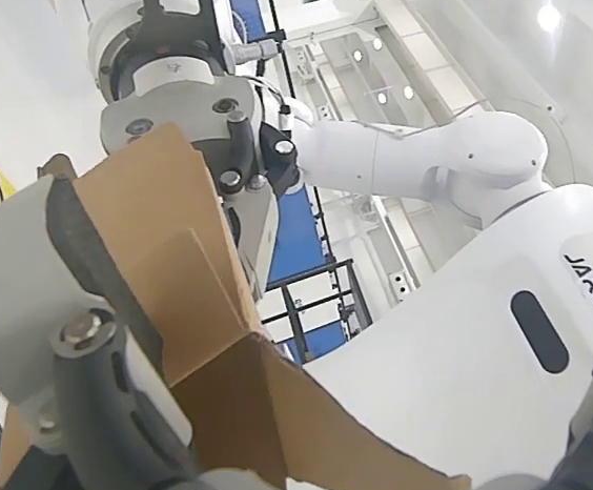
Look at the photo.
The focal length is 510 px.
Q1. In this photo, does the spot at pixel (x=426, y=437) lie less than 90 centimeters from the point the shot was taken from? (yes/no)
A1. Yes

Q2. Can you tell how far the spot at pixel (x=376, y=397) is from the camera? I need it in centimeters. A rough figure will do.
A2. About 45 centimeters

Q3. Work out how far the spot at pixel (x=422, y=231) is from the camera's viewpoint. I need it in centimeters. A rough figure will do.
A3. About 559 centimeters

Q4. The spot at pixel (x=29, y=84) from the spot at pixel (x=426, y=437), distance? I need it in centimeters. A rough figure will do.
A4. About 231 centimeters

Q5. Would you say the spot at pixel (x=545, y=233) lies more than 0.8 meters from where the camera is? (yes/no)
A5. No

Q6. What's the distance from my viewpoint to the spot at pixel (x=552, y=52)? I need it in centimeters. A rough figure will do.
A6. About 488 centimeters

